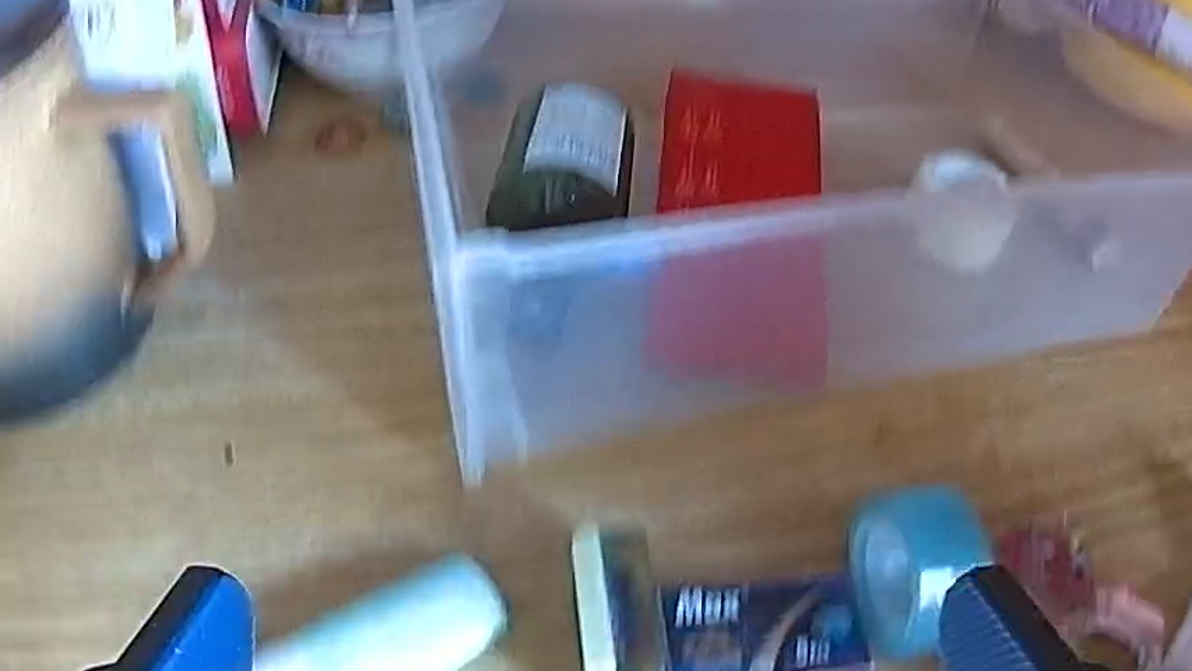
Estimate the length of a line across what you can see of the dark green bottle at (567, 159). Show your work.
Real size ≈ 3.8 cm
Endpoints: (502, 154), (631, 165)
Size in pixels = √((631 - 502)² + (165 - 154)²) = 129 px
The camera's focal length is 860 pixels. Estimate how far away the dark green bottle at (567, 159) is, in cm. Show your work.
Depth = focal length × real size / size in pixels = 860 × 3.8 / 129 = 25.3 cm
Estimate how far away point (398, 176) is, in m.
0.309
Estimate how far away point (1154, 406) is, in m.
0.246
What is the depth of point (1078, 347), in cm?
26.3
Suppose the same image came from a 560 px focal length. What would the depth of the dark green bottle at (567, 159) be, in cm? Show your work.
Depth = focal length × real size / size in pixels = 560 × 3.8 / 129 = 16.5 cm
